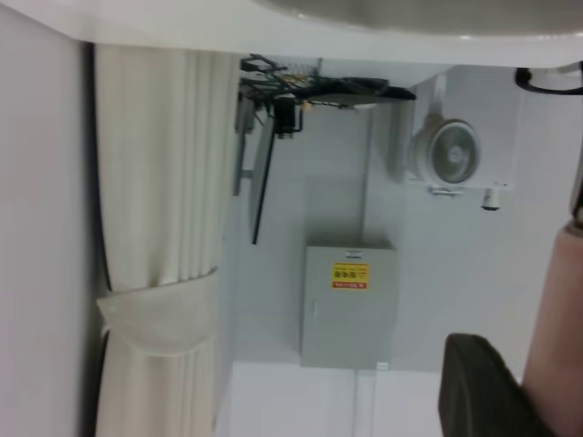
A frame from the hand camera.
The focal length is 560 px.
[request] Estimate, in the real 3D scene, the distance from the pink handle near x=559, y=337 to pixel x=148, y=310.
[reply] Roughly 0.71 metres
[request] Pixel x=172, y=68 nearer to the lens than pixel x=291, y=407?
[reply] Yep
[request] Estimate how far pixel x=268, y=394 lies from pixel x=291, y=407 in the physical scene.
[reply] Roughly 0.17 metres
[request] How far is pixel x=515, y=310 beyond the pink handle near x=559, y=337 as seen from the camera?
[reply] Roughly 3.32 metres
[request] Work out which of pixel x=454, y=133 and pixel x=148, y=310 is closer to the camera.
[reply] Pixel x=148, y=310
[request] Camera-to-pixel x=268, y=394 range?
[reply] Roughly 3.60 metres
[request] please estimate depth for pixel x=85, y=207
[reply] Roughly 0.75 metres
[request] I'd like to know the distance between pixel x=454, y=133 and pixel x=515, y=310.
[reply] Roughly 1.19 metres
